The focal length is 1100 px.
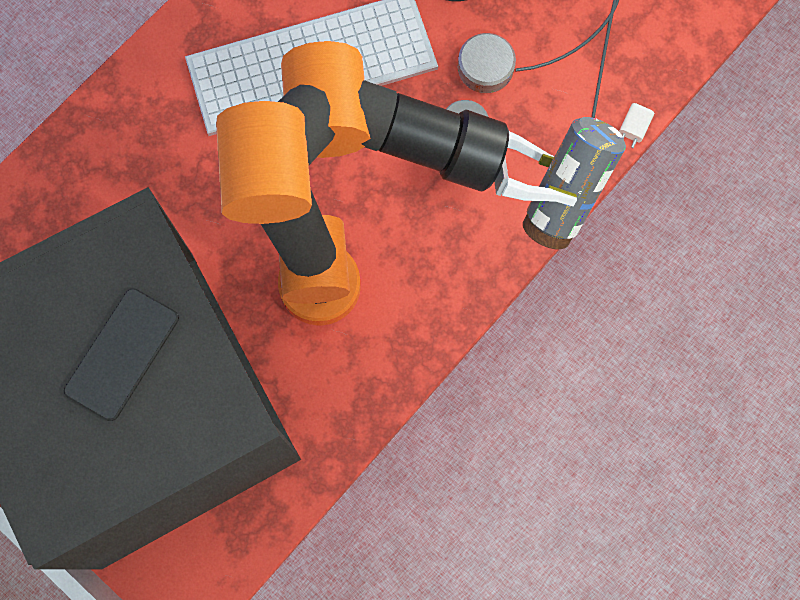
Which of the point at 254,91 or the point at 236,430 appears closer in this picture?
the point at 236,430

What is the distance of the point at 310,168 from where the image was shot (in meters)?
1.628

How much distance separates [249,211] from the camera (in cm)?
108.7

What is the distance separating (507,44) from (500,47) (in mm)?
12

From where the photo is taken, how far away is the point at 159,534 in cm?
147.3

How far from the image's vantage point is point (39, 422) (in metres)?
1.251

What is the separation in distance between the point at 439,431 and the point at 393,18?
973 millimetres

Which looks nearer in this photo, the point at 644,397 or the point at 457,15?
the point at 457,15

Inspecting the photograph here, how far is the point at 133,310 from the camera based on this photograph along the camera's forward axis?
1273mm

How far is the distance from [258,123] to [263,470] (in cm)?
54.1

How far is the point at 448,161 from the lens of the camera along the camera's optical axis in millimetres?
1197

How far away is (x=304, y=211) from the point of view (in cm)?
110.4

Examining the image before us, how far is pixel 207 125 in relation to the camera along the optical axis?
1629 mm

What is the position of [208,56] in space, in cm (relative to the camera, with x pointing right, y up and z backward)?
(-28.7, 36.5, -165.2)

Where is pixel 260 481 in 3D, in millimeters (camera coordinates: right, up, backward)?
(-191, -249, -1514)

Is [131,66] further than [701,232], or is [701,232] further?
[701,232]

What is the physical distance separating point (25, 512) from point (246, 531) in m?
0.355
